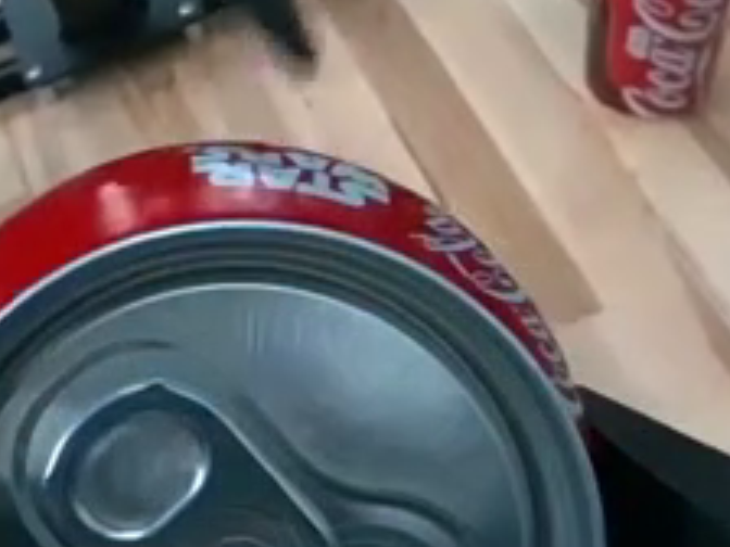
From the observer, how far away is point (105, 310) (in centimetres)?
8.2

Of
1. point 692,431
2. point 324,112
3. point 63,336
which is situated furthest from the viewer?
point 324,112

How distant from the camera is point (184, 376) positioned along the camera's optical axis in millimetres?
83

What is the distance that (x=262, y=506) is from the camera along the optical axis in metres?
0.085

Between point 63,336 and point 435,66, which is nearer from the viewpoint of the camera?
point 63,336

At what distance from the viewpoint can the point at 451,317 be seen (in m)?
0.088

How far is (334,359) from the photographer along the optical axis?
3.38 inches

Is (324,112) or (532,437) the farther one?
(324,112)

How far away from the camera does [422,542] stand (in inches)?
3.46

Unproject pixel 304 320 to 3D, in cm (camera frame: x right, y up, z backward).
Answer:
(-0.5, -0.4, -8.5)

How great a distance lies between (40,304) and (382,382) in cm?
2.8

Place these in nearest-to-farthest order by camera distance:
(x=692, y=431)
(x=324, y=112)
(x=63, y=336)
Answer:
(x=63, y=336) < (x=692, y=431) < (x=324, y=112)

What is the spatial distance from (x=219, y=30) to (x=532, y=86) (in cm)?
20.6

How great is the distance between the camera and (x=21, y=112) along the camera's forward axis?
2.246 feet

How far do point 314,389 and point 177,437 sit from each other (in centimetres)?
1.2

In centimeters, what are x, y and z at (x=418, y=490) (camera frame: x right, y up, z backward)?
(0.4, -1.7, -8.8)

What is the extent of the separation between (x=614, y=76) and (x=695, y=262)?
109mm

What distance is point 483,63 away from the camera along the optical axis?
655mm

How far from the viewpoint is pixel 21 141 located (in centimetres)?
67.1

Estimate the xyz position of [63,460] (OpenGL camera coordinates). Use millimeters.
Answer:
(-24, -15, -81)

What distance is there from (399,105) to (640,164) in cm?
13.7
